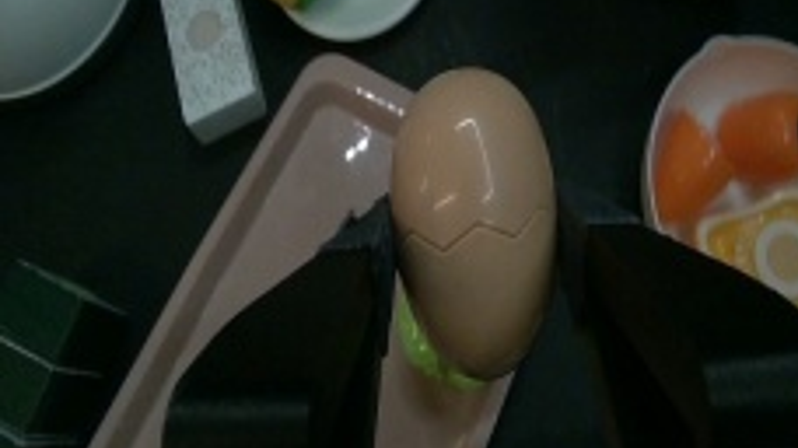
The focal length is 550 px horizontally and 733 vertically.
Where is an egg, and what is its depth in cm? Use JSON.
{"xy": [470, 194], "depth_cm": 11.6}
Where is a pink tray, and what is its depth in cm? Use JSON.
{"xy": [323, 159], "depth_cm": 28.3}
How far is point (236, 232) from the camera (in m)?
0.267
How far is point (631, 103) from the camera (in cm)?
28.5
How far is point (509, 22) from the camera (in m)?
0.300
